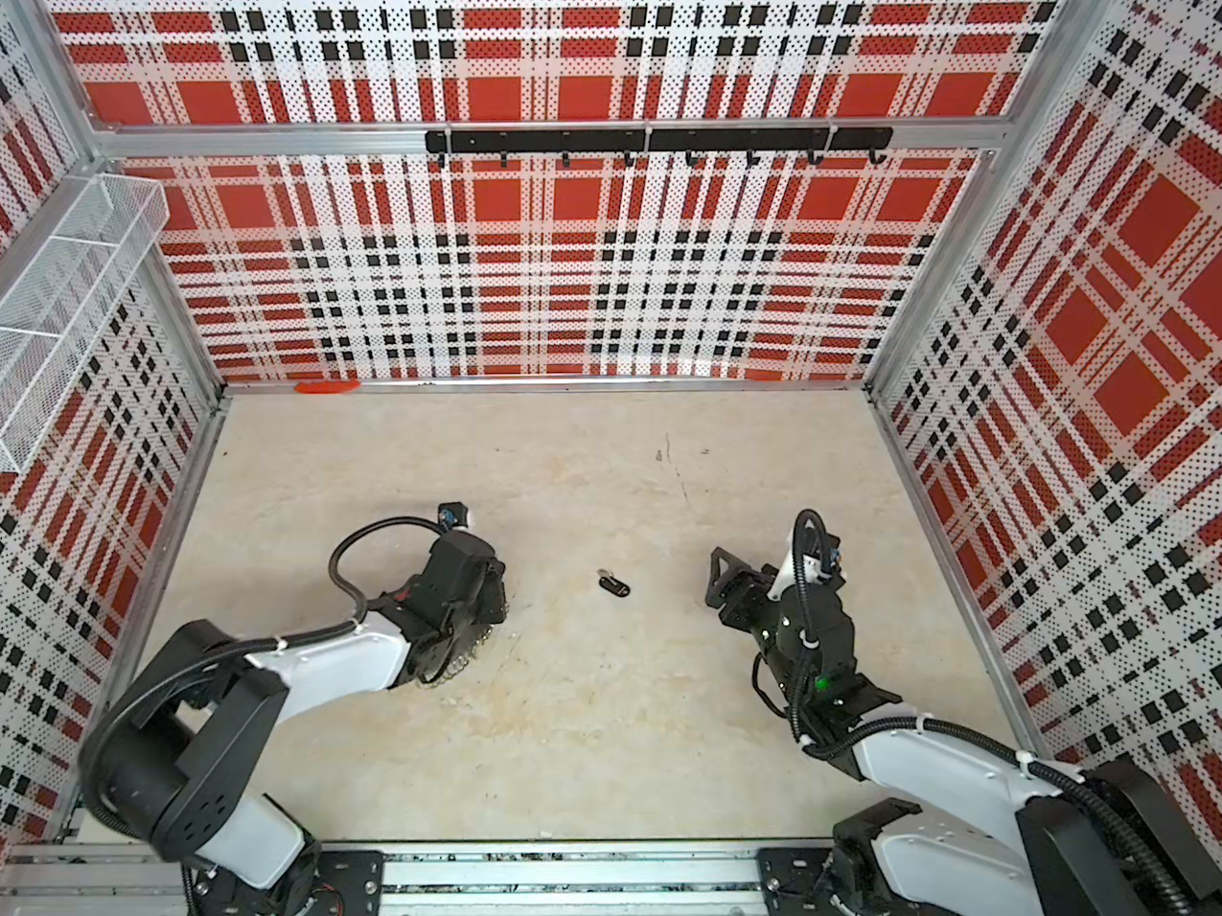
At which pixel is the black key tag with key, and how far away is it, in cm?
(609, 581), 98.9 cm
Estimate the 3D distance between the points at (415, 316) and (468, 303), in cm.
9.4
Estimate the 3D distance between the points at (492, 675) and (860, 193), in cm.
85.0
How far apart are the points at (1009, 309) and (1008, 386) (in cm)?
10.4
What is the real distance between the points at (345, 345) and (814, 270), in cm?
79.5
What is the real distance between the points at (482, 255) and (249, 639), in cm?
75.2
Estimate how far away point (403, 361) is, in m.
1.282
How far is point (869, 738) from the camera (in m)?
0.605
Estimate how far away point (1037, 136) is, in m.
0.903
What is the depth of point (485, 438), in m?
1.173
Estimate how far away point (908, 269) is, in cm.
110.6
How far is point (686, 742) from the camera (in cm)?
85.5
